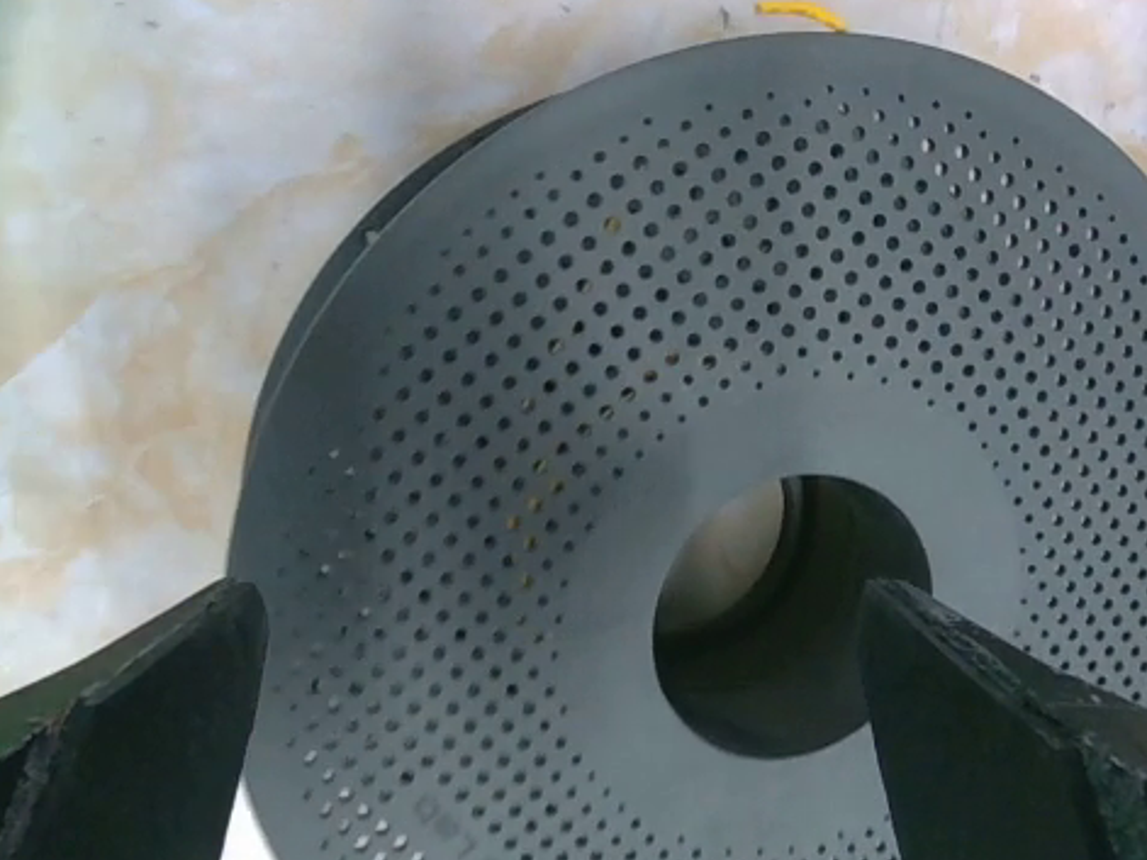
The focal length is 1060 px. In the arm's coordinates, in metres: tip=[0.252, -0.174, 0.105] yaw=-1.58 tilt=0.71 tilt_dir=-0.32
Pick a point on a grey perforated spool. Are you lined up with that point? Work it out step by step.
Grey perforated spool: pixel (797, 261)
Spot straight below the gripper: (519, 555)
Gap right in the image: about 0.047 m
Gap up in the image: about 0.048 m
Image right, in the arm's axes = (cos(yaw), sin(yaw)) = (cos(-1.58), sin(-1.58)) = (-0.009, -1.000)
Image up, in the arm's axes = (-sin(yaw), cos(yaw)) = (1.000, -0.009)
Move = gap right * image right + gap up * image up = 0.047 * (-0.009, -1.000) + 0.048 * (1.000, -0.009) = (0.048, -0.047) m
New position = tip + move = (0.252, -0.174) + (0.048, -0.047) = (0.300, -0.221) m
Length of the move = sqrt(0.048^2 + (-0.047)^2) = 0.067 m
Lined up (within 0.02 m)? 0.067 >= 0.02, so no
